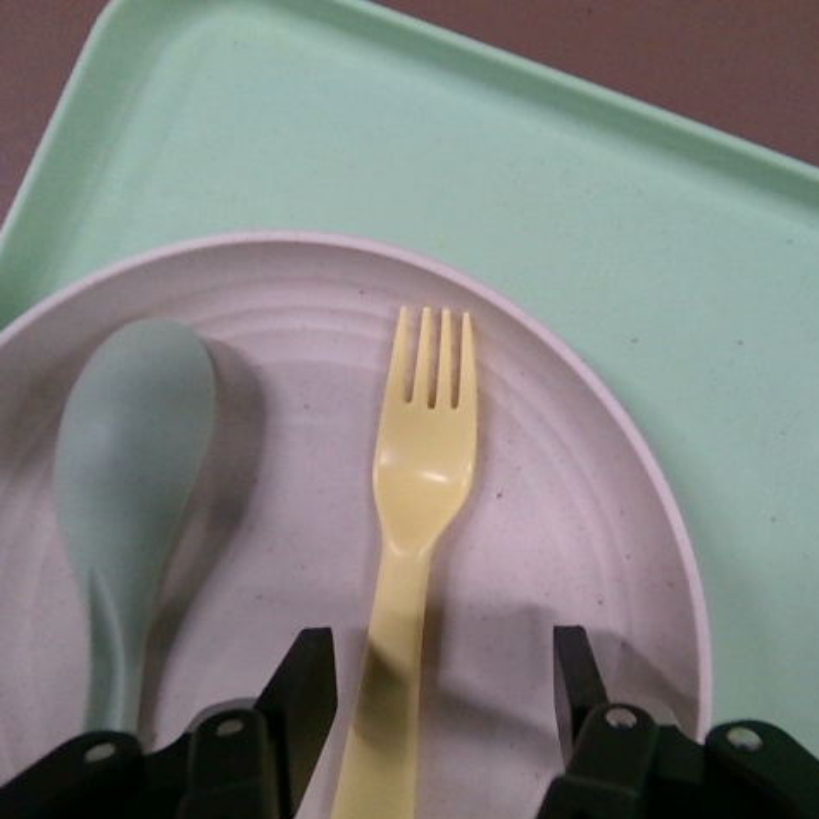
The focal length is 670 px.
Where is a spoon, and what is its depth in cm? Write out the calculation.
Location: (140, 409)
Opposite edges: (55, 507), (177, 537)
Size in the image = √((177 − 55)² + (537 − 507)²) = 126 px
Actual size ≈ 2.6 cm
Depth = focal length × actual size ÷ size in the image = 670 × 2.6 ÷ 126 = 13.8 cm
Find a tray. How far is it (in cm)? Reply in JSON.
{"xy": [814, 343], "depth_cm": 17.4}
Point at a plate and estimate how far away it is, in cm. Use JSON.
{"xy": [569, 535], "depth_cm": 16.0}
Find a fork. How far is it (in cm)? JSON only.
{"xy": [423, 469], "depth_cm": 15.3}
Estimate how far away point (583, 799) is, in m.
0.09
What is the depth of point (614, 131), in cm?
17.5
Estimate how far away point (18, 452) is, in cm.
15.4
